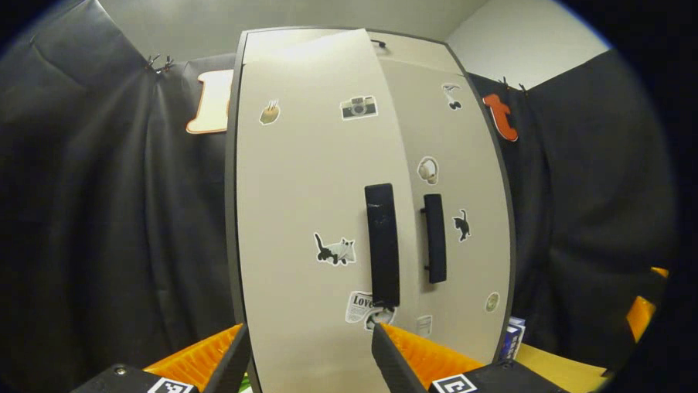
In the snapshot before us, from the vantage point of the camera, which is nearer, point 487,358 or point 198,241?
point 487,358

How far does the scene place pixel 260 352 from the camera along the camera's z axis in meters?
0.285

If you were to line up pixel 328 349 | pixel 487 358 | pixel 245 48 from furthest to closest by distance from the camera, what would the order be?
1. pixel 245 48
2. pixel 487 358
3. pixel 328 349

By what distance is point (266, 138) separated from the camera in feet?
1.161

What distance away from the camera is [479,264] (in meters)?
0.379

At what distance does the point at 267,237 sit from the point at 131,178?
0.564 meters

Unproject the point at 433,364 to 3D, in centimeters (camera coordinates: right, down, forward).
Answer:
(4.5, 8.6, 8.6)

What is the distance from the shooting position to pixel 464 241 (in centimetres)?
38.1

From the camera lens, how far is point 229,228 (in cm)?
32.8

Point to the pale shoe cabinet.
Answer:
(370, 61)

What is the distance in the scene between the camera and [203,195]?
658 mm

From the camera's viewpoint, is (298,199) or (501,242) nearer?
(298,199)

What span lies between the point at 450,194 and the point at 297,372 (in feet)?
1.324

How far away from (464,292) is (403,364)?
13.36 inches

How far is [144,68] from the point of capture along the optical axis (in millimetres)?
556

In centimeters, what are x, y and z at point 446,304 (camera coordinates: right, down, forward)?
(17.1, 19.6, 35.6)

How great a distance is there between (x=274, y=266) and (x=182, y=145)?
632 millimetres

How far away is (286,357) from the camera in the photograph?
283 mm

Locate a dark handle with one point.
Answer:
(382,245)
